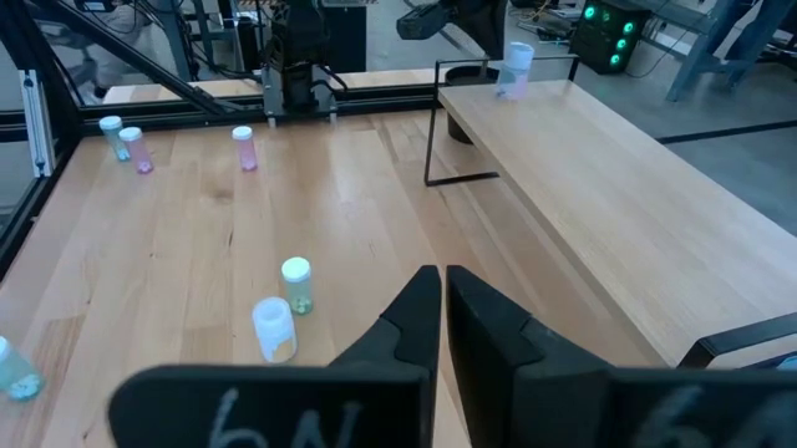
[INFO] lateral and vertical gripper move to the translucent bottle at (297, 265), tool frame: left by 11 centimeters; down by 12 centimeters
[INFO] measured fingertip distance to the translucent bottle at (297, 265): 30 centimeters
